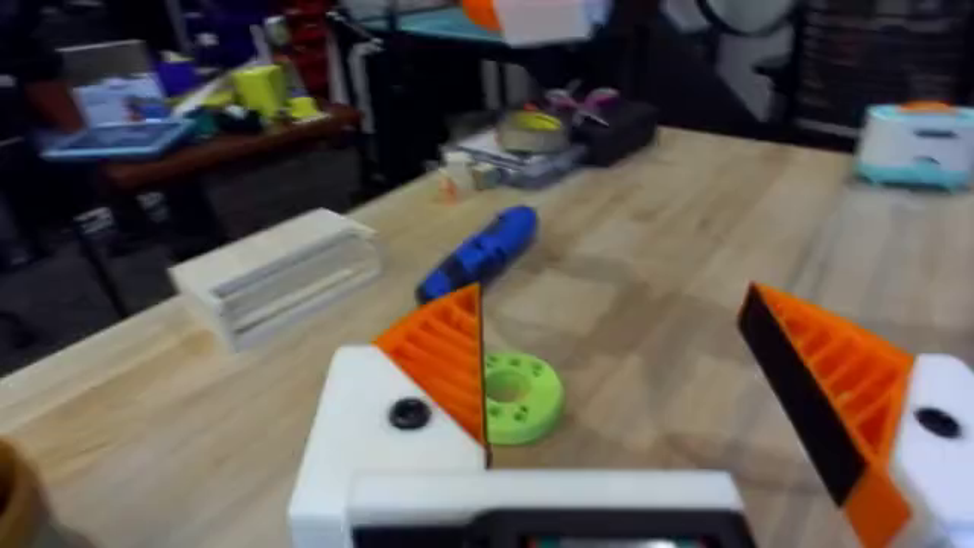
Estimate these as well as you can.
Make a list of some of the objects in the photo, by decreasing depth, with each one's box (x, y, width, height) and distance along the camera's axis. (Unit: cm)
1. yellow box: [288, 96, 33, 24]; 159.4 cm
2. yellow box: [231, 65, 57, 55]; 155.2 cm
3. black case: [574, 100, 83, 67]; 86.2 cm
4. tape roll: [498, 111, 71, 43]; 81.0 cm
5. white toaster: [855, 102, 119, 88]; 68.9 cm
6. blue screwdriver: [415, 206, 124, 98]; 57.6 cm
7. white wooden box: [169, 209, 213, 143]; 52.8 cm
8. green ring: [484, 353, 81, 91]; 44.3 cm

